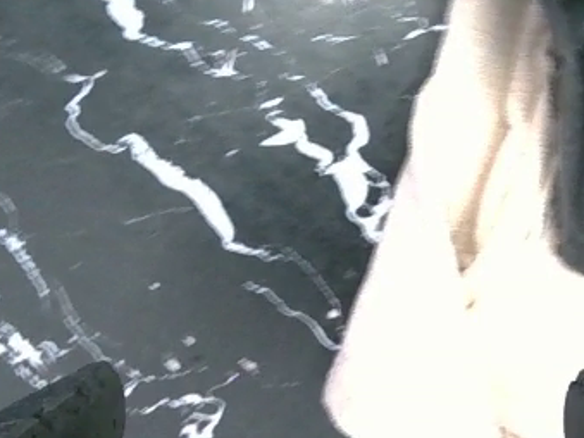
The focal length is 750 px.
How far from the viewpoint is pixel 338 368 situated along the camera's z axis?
0.800 feet

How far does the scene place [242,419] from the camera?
27.6cm

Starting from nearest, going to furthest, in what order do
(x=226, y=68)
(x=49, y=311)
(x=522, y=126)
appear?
(x=522, y=126) → (x=226, y=68) → (x=49, y=311)

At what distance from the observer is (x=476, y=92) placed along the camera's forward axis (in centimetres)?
22.8

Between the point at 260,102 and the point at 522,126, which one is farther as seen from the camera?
the point at 260,102

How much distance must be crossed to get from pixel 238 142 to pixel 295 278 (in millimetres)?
50

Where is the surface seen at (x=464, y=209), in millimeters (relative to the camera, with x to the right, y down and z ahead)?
(55, -3, 235)

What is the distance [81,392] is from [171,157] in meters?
0.14

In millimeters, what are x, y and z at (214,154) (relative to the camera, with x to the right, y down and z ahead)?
(-25, -21, 253)

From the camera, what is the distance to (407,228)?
0.766ft

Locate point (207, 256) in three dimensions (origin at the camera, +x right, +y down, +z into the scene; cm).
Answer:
(-2.9, 1.3, 26.2)

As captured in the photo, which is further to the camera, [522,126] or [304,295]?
[304,295]

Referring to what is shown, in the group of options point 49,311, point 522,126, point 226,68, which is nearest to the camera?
point 522,126

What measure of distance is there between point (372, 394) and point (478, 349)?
0.121 ft

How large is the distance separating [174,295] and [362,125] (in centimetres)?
8.9

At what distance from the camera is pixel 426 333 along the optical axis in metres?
0.23

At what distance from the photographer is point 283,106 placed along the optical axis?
246mm

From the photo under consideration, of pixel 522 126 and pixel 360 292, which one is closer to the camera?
pixel 522 126

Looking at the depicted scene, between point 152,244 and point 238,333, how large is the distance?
0.04 meters

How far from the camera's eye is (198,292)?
266 mm

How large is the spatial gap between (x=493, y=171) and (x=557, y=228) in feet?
0.09

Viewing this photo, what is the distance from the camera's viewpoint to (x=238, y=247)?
0.26m

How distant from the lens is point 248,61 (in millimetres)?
244
